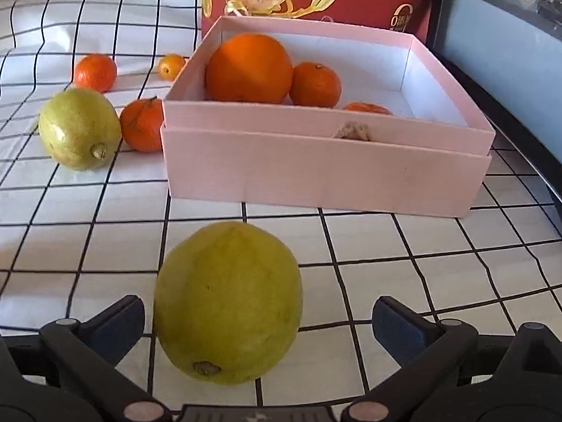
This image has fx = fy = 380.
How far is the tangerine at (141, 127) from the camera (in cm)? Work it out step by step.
Real size ~ 4.1 cm
Edges: (139, 99), (144, 153)
Apparent size = sqrt((144 - 139)**2 + (153 - 99)**2) = 54 px
Depth = focal length * real size / apparent size = 380 * 4.1 / 54 = 28.9 cm
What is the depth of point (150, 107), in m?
0.267
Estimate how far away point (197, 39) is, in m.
0.426
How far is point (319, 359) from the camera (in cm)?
16.5
